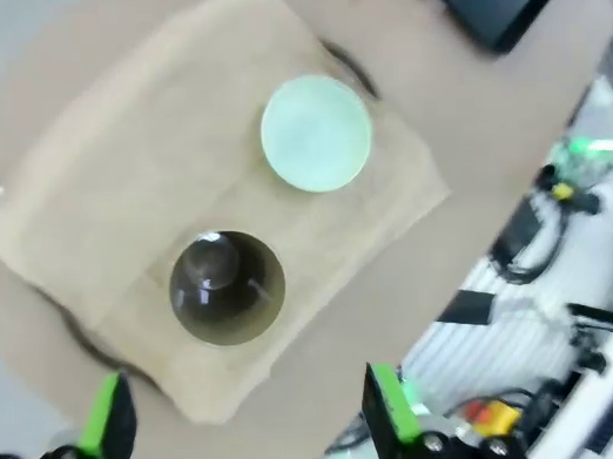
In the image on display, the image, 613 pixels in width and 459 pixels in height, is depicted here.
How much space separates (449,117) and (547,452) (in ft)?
2.486

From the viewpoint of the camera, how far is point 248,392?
1.511 ft

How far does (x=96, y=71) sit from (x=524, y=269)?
0.773 meters

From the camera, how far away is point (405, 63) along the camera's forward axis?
1.644ft

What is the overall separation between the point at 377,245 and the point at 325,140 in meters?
0.151

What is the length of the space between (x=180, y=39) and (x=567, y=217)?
0.792m

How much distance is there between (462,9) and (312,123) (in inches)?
12.36

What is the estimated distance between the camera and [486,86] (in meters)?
0.539

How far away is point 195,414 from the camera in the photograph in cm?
42.7

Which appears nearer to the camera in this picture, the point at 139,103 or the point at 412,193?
the point at 139,103

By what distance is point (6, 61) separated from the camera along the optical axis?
0.366m

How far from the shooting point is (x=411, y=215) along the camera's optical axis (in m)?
0.514

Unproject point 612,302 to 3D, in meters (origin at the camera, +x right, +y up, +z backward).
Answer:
(0.761, -0.164, -0.853)

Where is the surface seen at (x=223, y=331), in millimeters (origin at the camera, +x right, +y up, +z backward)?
(-62, -77, -312)

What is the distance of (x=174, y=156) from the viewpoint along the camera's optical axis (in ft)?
1.381

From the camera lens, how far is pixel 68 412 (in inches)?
15.93

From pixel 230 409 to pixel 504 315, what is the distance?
0.554 m

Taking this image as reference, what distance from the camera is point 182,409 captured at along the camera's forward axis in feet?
1.386

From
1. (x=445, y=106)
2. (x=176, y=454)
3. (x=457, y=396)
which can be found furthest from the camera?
(x=457, y=396)

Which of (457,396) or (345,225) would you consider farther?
(457,396)

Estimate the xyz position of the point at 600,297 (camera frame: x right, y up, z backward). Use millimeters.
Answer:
(711, -149, -846)

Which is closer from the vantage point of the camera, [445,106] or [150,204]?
[150,204]

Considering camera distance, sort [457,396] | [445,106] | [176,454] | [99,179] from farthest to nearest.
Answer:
[457,396] → [445,106] → [176,454] → [99,179]
